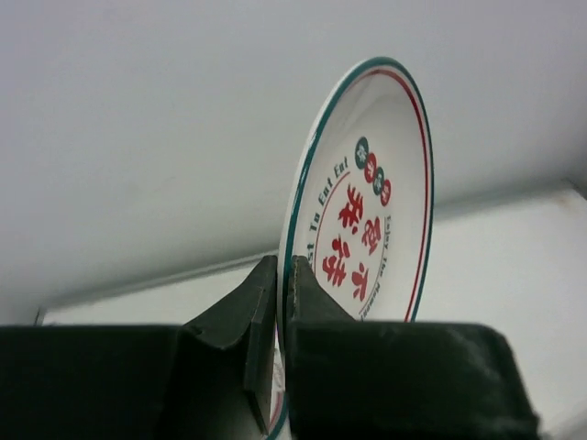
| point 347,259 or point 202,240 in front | point 347,259 |
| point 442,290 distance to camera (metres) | 0.63 |
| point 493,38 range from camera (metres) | 0.52 |
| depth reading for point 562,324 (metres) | 0.56 |
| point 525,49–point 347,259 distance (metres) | 0.56 |
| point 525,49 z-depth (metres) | 0.54 |
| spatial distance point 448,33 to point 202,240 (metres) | 0.54 |
